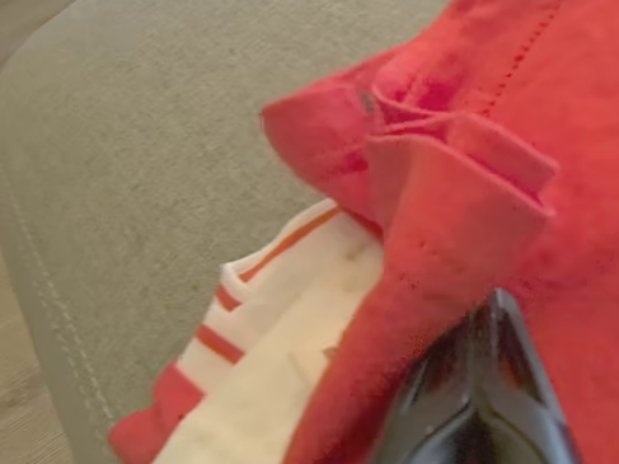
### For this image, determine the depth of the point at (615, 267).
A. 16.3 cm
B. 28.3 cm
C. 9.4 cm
C.

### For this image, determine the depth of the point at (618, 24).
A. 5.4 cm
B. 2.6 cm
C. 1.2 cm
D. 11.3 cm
D.

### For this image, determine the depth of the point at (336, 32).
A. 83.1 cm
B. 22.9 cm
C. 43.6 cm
B.

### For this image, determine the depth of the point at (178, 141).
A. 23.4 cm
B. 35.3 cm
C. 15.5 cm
A.

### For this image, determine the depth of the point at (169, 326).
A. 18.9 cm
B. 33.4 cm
A.

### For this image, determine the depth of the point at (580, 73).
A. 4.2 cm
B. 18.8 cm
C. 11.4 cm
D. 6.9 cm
C.

